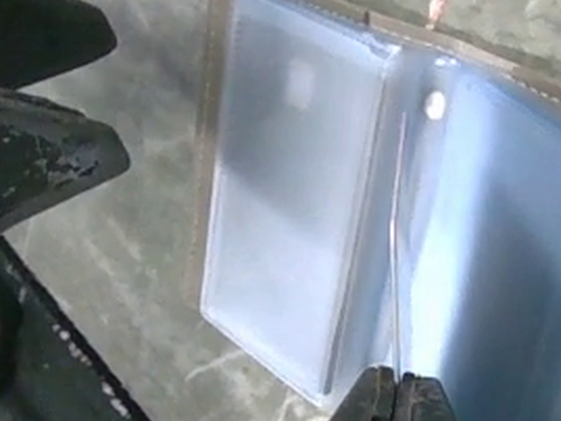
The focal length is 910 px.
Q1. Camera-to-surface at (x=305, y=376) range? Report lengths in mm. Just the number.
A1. 237

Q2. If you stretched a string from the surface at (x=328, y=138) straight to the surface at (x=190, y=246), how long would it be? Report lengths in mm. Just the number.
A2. 90

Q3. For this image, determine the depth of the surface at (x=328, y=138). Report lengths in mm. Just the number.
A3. 218

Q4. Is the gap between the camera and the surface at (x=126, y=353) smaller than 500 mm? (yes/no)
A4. Yes.

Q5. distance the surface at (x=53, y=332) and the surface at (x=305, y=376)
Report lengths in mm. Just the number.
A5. 165

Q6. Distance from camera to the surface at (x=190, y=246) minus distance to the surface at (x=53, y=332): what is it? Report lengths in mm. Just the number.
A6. -79

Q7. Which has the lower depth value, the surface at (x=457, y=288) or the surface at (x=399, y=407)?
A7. surface at (x=399, y=407)

